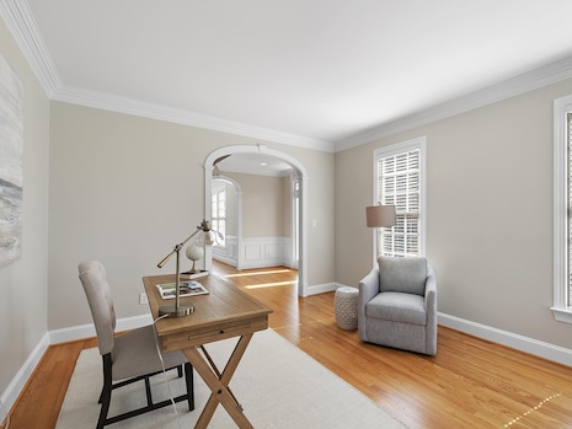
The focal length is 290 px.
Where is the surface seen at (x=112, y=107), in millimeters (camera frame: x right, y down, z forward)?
(-1947, -1206, 3487)

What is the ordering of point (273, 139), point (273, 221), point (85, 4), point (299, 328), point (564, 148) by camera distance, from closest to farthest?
point (85, 4)
point (564, 148)
point (299, 328)
point (273, 139)
point (273, 221)

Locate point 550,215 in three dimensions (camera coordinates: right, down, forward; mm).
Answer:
(2447, 15, 2548)

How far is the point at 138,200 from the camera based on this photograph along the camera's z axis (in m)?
3.59

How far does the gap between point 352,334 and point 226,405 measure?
2.06 m

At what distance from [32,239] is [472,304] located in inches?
173

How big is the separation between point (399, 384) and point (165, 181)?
3.33 meters

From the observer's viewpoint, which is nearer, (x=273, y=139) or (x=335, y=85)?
(x=335, y=85)

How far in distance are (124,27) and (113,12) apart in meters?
0.16

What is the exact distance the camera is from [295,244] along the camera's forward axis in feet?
26.2

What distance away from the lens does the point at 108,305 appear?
194 centimetres

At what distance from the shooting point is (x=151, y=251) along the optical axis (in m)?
3.66

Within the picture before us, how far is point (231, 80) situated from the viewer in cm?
303

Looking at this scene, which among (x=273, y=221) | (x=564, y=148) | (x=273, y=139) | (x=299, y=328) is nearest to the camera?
(x=564, y=148)

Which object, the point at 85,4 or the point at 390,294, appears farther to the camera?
the point at 390,294

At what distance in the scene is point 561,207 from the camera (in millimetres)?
2485

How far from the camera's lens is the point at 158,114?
3.73 metres

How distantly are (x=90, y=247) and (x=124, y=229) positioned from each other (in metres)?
0.38

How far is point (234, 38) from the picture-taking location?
2366 millimetres

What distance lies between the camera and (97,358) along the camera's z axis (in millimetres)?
2828

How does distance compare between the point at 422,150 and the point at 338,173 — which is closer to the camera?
the point at 422,150

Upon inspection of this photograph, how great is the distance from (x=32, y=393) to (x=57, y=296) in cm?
113

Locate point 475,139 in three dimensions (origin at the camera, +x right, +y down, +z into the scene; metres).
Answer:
(2.14, -0.83, 3.17)
